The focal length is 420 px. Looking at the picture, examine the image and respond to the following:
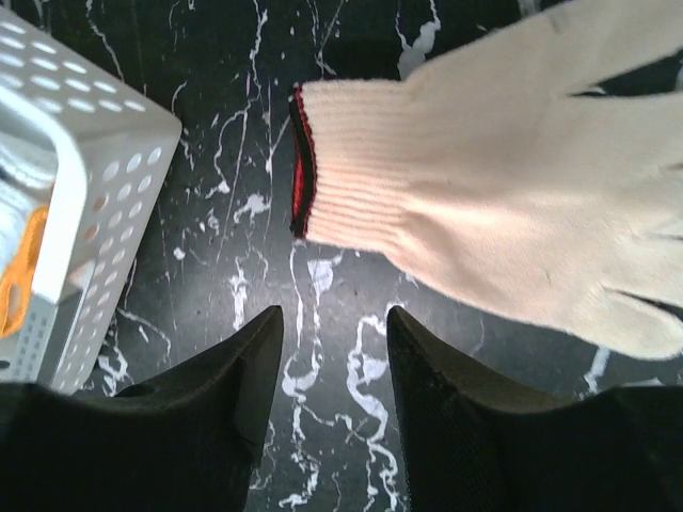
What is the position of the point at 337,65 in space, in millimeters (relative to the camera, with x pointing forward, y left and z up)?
(178, 2, 83)

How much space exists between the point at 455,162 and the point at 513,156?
2.4 cm

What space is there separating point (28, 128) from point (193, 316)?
12.9 cm

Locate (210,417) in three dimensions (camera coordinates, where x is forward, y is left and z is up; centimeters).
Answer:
(6.4, 2.0, -2.4)

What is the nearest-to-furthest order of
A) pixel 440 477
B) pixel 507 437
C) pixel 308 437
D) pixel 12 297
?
pixel 507 437 < pixel 440 477 < pixel 12 297 < pixel 308 437

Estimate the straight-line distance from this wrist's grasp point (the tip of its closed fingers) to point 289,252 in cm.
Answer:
7.6

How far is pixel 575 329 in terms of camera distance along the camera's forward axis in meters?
0.194

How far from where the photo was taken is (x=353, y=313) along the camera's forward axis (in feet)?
0.733

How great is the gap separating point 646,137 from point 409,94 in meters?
0.094

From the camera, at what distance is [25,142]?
215 mm

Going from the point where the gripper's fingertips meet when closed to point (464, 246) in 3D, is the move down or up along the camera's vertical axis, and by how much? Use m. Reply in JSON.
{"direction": "up", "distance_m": 0.026}

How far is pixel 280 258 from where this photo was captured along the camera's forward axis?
8.63 inches

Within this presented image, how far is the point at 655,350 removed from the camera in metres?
0.197

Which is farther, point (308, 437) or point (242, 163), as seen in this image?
point (308, 437)

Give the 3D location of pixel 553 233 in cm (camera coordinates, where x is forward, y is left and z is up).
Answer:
(18.1, -9.2, 1.2)

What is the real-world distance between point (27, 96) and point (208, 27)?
0.085 m

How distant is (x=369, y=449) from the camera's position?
0.259m

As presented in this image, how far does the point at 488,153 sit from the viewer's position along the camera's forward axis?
6.81 inches

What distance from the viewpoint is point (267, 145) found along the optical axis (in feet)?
0.647

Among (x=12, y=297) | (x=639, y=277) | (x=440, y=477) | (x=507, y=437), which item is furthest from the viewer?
(x=12, y=297)

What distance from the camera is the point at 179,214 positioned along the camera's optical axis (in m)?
0.220

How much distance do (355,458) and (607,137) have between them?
22.3 centimetres

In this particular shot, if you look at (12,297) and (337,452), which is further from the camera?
(337,452)

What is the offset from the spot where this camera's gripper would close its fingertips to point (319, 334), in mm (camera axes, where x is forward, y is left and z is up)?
(83, 10, -21)

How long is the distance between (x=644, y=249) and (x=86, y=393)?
0.341m

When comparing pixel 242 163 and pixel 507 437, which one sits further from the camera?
pixel 242 163

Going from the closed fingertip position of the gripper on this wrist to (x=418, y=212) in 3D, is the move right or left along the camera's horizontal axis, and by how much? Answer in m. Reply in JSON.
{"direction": "right", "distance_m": 0.036}
